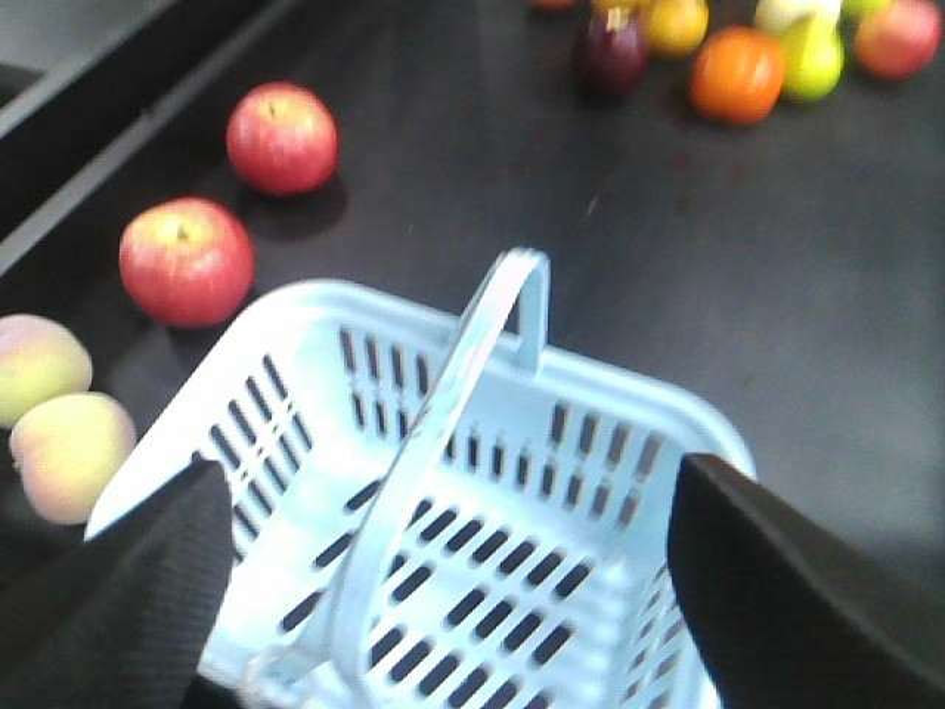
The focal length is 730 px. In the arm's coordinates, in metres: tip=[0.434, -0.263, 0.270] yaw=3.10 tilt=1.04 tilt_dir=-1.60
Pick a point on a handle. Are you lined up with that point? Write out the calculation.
Handle: pixel (445, 415)
Spot straight below the gripper: below the picture
Gap right in the picture ≈ -0.003 m
Gap up in the picture ≈ 0.077 m
Picture right, in the arm's axes = (cos(yaw), sin(yaw)) = (cos(3.10), sin(3.10)) = (-0.999, 0.042)
Picture up, in the arm's axes = (-sin(yaw), cos(yaw)) = (-0.042, -0.999)
Move = gap right × picture right + gap up × picture up = -0.003 × (-0.999, 0.042) + 0.077 × (-0.042, -0.999) = (0.000, -0.077) m
New position = tip + move = (0.434, -0.263) + (0.000, -0.077) = (0.434, -0.340) m
Length of the move = √(0.000² + (-0.077)²) = 0.077 m
Lined up (within 0.02 m)? 0.077 ≥ 0.02, so no
